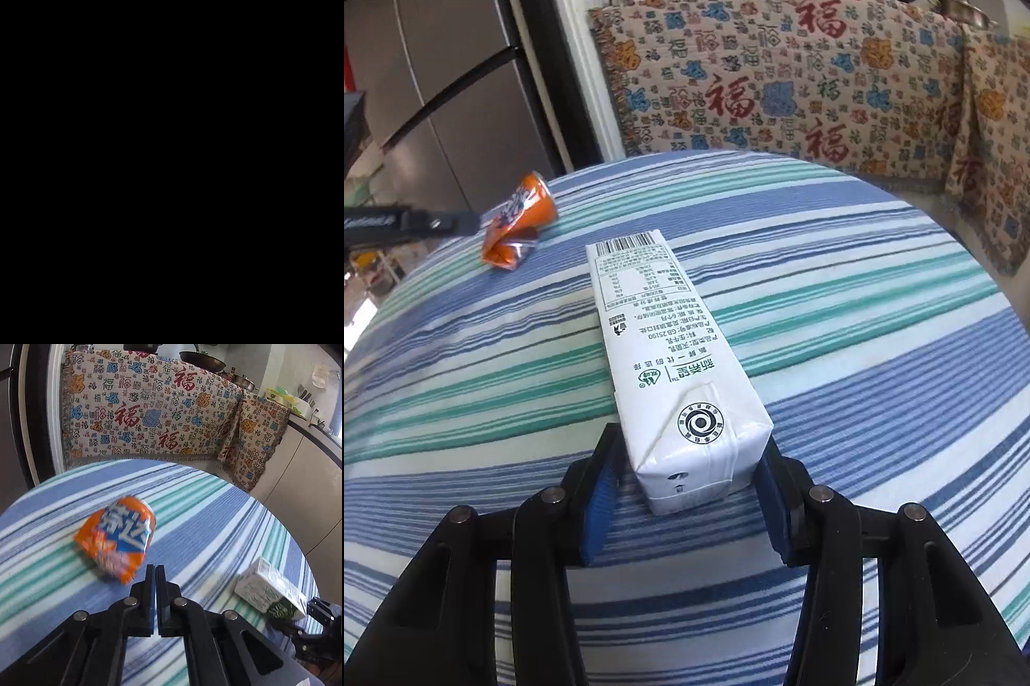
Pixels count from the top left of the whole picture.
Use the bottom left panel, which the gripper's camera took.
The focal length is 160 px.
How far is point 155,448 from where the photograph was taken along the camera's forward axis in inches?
31.05

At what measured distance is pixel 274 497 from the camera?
0.79 m

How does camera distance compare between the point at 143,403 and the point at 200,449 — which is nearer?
the point at 143,403

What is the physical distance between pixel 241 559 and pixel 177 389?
0.74 m

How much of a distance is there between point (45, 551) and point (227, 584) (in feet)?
0.77

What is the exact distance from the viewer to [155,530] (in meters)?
0.22

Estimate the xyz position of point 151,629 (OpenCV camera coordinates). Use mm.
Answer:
(-8, 52, 59)

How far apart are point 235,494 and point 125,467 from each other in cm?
25.6

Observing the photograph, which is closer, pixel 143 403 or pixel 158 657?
pixel 158 657

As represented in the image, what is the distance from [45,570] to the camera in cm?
13.1

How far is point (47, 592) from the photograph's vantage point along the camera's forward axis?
0.12 m

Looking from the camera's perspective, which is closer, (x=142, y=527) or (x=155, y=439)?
(x=142, y=527)

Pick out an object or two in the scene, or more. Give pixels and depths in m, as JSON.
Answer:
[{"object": "orange snack bag", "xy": [117, 541], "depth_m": 0.146}, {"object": "patterned cloth", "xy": [152, 412], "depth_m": 0.628}, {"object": "round striped table", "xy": [25, 554], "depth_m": 0.131}]

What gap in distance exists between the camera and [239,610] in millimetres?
165

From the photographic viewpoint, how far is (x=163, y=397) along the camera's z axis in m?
0.59

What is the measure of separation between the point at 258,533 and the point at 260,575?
0.465ft

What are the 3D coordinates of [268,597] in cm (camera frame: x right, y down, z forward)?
(12.7, 10.0, 15.7)

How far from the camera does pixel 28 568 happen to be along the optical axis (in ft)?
0.40
